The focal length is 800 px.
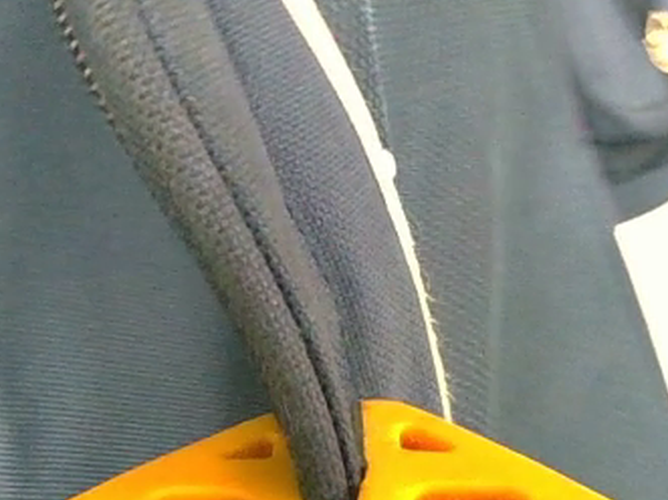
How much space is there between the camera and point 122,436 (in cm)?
13.6

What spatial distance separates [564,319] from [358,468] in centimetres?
12.4

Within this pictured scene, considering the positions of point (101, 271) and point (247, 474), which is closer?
point (247, 474)

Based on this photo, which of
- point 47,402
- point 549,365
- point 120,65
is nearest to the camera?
point 120,65

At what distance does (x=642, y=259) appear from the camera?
0.208 metres

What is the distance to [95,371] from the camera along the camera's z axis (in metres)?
0.136

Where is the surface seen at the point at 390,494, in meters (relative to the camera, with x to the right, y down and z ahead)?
(0.005, 0.021, 0.073)

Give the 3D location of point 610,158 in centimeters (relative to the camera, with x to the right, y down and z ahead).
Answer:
(7.3, -2.5, 20.9)

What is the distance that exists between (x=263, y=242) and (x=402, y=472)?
0.083ft

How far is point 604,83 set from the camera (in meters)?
0.206

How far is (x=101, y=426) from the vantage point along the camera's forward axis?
0.444ft

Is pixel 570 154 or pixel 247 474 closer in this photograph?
pixel 247 474

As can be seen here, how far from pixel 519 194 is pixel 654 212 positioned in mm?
53

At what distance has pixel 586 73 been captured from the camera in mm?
203

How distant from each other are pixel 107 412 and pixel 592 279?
0.118 meters

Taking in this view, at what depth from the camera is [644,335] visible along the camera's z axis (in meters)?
0.202

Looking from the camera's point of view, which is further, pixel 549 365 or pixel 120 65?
pixel 549 365

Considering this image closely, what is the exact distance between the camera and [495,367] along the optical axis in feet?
0.571

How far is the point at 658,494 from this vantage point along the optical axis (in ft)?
0.662

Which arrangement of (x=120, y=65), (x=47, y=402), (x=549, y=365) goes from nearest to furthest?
(x=120, y=65) → (x=47, y=402) → (x=549, y=365)

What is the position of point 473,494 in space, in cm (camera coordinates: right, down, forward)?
(1.3, 2.2, 7.4)

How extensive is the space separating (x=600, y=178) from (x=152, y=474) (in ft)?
0.513

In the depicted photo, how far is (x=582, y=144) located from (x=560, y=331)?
4.8cm
